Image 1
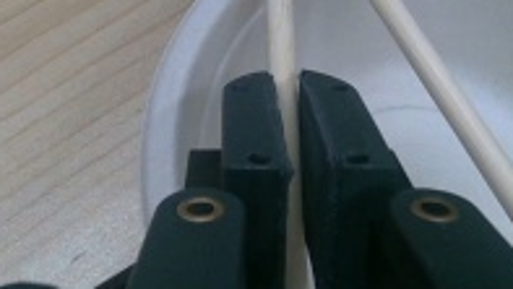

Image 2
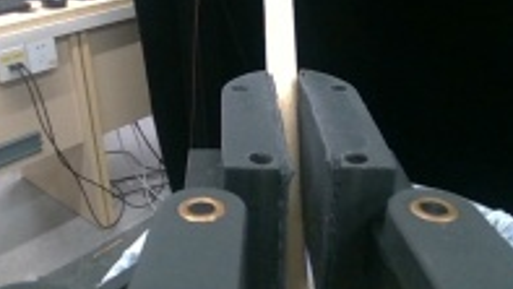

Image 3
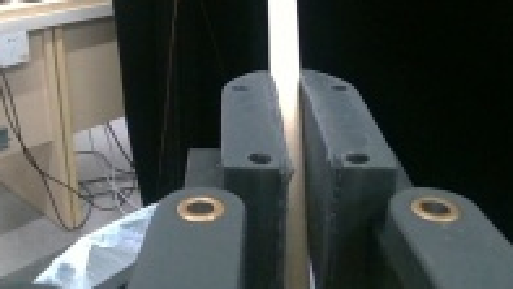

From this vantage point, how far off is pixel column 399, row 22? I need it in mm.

about 1186 millimetres

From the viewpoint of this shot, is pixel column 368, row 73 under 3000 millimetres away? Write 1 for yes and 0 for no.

1

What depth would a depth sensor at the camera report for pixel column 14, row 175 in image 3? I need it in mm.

about 1932 millimetres

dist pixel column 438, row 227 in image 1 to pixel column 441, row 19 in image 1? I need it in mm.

about 99 millimetres

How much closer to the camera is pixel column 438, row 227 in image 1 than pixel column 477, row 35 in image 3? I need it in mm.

1016 millimetres

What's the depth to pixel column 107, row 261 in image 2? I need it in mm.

about 1698 millimetres

